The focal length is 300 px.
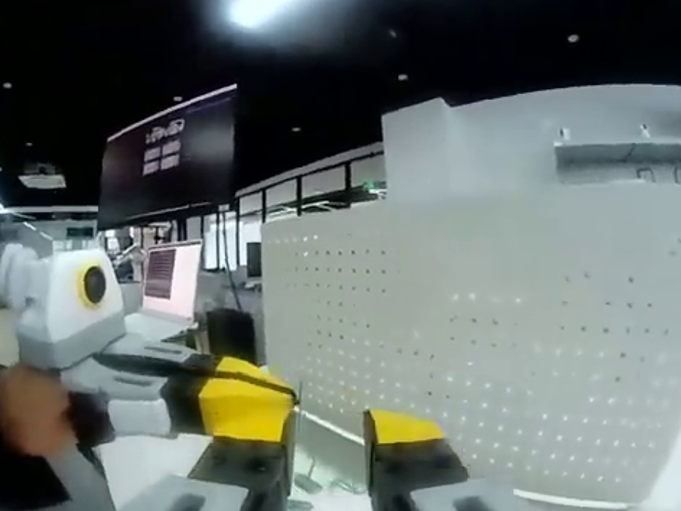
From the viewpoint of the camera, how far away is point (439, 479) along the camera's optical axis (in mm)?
61

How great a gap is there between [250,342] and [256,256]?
87.6 cm

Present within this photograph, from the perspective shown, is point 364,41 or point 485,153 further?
point 485,153

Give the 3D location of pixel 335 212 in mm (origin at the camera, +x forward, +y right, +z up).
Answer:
(457, -7, 64)

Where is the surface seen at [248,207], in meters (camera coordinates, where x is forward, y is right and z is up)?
(5.534, -1.717, 0.922)

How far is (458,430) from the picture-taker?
1.053ft

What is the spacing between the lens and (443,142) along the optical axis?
267.0cm

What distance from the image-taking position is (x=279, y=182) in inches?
200.37

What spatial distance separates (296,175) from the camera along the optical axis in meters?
4.99

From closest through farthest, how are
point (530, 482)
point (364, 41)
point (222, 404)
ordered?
point (222, 404) → point (530, 482) → point (364, 41)

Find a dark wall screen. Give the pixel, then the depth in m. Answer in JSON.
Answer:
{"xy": [169, 158], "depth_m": 0.732}

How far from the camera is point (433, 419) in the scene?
34.6cm

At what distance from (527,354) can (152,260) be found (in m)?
1.07

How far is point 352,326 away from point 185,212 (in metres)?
0.56

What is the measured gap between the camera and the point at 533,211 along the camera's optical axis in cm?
27.0

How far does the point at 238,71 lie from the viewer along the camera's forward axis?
7.512 feet

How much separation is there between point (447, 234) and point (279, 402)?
0.892 feet

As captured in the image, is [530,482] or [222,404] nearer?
[222,404]
